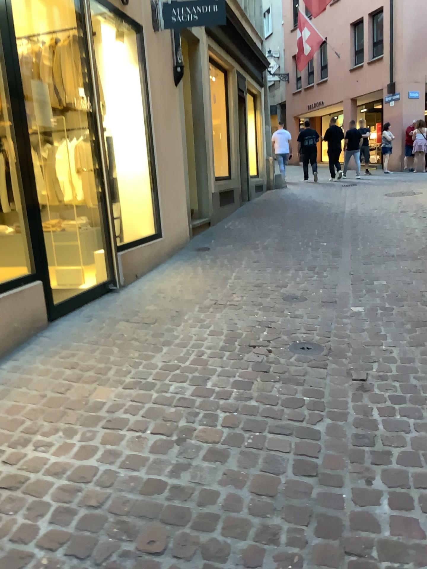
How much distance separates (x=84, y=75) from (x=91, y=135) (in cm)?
47

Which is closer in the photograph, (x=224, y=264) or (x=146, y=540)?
(x=146, y=540)

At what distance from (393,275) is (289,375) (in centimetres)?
202

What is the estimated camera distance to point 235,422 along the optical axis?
6.78 ft

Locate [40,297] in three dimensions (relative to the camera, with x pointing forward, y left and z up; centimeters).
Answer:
(315, 114, -13)

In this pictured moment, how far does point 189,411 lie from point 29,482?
0.72 metres

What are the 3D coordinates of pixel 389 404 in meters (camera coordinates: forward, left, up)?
(2.11, -0.78, -0.56)

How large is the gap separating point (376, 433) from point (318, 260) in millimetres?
3004

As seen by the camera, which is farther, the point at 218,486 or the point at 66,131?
the point at 66,131

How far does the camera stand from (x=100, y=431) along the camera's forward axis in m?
2.04

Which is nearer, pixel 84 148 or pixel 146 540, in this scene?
pixel 146 540

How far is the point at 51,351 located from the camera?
9.18 ft

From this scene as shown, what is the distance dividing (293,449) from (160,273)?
290 cm

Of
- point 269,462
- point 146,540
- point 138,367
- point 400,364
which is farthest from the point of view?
point 138,367

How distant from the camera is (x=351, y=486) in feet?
5.40

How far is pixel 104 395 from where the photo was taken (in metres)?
2.32

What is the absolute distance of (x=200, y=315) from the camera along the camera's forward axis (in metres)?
3.36

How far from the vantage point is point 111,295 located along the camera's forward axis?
3879mm

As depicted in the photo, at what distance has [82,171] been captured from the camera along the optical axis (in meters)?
3.96

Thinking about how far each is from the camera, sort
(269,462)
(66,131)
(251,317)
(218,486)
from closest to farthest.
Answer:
(218,486)
(269,462)
(251,317)
(66,131)

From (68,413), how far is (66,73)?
2738 mm

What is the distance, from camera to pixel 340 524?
1.50m

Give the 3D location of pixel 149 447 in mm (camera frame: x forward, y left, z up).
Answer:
(1923, 257, -682)
